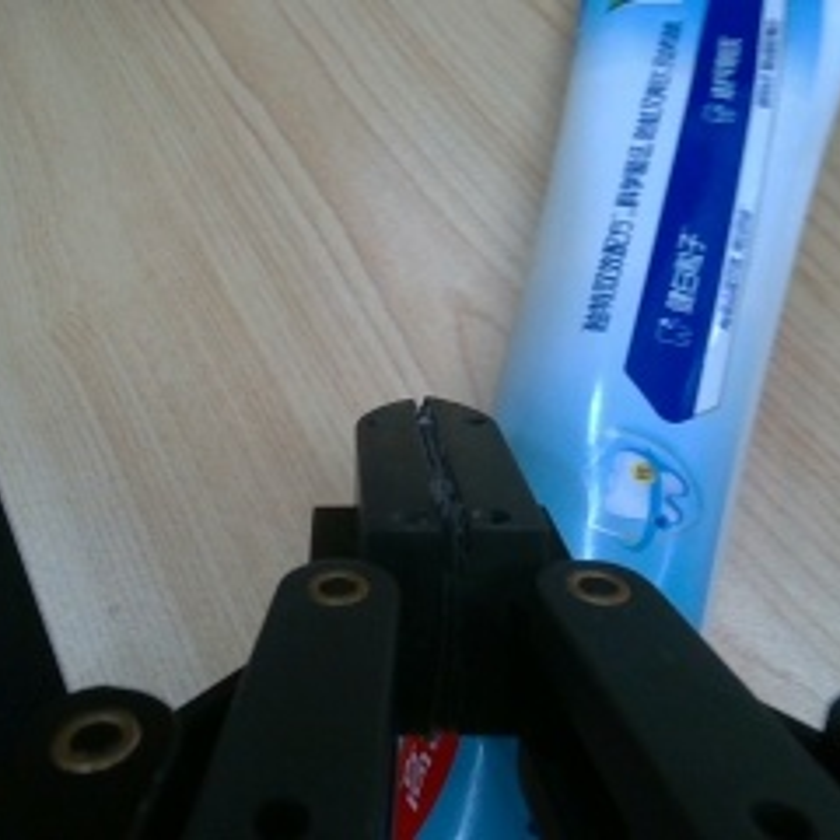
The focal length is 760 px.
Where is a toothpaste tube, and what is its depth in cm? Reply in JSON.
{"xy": [708, 78], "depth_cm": 13.5}
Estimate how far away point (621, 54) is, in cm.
14.3
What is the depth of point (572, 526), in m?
0.10
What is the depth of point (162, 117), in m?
0.19
